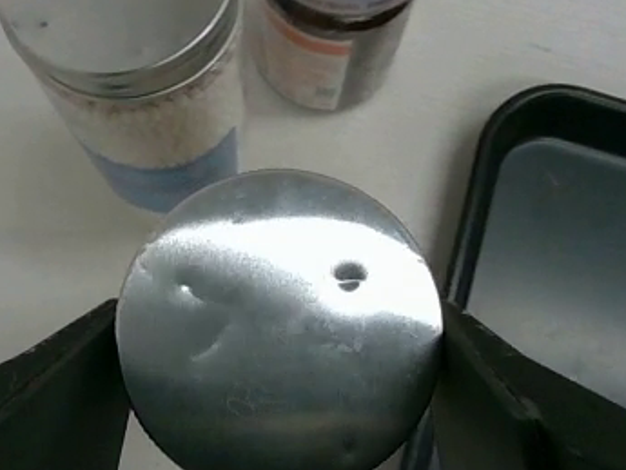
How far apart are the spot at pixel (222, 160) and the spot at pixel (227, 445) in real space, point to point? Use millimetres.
132 mm

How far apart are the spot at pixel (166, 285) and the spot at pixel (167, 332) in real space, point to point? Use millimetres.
8 mm

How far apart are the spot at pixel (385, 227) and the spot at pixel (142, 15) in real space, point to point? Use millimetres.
78 mm

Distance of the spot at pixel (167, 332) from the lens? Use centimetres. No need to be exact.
12 cm

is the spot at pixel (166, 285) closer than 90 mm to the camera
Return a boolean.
False

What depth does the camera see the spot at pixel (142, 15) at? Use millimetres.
159 mm

